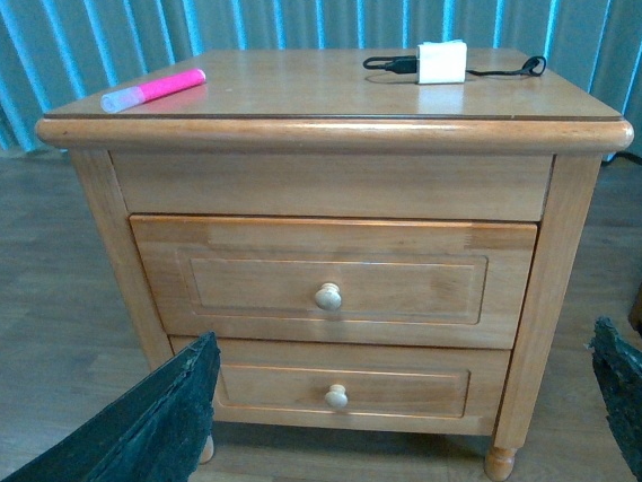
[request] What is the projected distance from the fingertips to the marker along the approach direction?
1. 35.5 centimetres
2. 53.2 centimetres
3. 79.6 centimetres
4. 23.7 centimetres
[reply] 1. 35.5 centimetres
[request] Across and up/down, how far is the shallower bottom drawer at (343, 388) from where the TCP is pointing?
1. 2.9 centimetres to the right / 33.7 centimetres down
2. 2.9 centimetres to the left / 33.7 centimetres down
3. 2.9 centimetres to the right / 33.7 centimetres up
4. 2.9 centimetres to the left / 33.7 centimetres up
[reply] 2. 2.9 centimetres to the left / 33.7 centimetres down
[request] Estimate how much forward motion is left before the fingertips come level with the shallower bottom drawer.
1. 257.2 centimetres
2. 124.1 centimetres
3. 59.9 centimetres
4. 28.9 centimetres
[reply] 4. 28.9 centimetres
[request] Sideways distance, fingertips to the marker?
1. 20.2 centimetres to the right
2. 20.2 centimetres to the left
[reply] 2. 20.2 centimetres to the left
